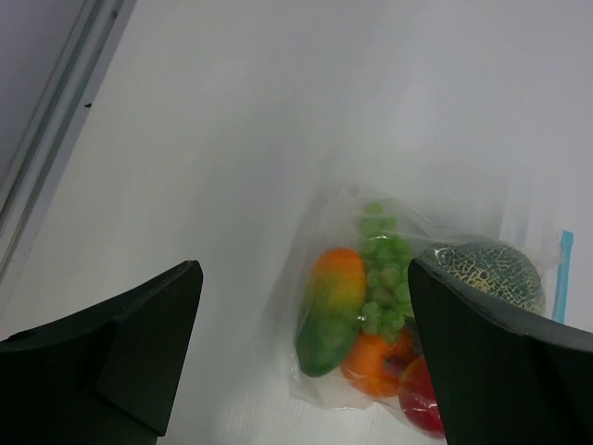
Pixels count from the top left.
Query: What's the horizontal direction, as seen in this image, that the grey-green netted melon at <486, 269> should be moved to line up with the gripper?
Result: Left.
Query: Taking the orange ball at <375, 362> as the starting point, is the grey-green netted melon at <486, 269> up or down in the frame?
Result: Up.
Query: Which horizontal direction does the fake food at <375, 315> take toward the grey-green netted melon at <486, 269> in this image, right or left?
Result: Right.
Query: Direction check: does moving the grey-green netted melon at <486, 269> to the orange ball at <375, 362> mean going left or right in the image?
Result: Left.
